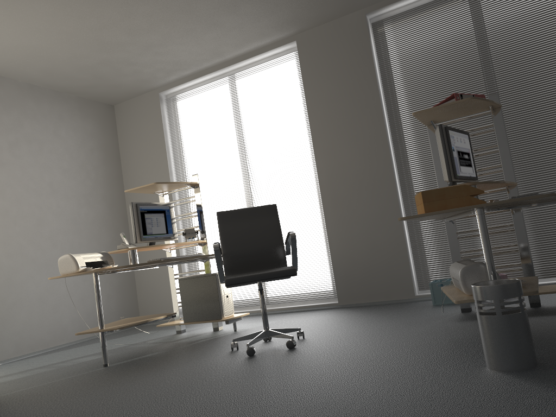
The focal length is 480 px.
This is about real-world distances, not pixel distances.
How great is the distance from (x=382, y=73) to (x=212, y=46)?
6.10ft

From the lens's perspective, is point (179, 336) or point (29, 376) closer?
point (29, 376)

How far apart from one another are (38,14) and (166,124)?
225 centimetres

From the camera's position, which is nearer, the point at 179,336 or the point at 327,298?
the point at 179,336

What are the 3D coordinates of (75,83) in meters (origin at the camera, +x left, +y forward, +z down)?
(2.39, 5.68, -1.48)

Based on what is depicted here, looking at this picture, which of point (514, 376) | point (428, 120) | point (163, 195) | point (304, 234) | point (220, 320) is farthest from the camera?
point (304, 234)

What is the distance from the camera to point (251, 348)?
3205mm

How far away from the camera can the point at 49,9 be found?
4.11m

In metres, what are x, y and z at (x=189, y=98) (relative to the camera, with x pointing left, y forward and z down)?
(1.11, 6.05, -1.38)

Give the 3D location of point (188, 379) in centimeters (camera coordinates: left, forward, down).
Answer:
(53, 282, 100)

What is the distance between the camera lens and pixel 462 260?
9.46 ft

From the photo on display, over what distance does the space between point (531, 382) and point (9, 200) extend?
197 inches

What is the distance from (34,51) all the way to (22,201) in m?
1.57

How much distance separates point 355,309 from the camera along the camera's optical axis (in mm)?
4690

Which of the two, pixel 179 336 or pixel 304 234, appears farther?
pixel 304 234

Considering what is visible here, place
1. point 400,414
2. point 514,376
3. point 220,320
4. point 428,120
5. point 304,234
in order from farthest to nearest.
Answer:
point 304,234 > point 220,320 > point 428,120 > point 514,376 > point 400,414

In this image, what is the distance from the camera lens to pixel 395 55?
4.84 meters

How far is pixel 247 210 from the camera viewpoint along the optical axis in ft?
12.6

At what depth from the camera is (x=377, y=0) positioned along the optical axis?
15.8ft

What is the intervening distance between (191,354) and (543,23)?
4.07 m

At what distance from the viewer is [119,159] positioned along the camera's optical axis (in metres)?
6.50

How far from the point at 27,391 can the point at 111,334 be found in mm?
2683

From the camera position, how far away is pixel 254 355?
3219mm
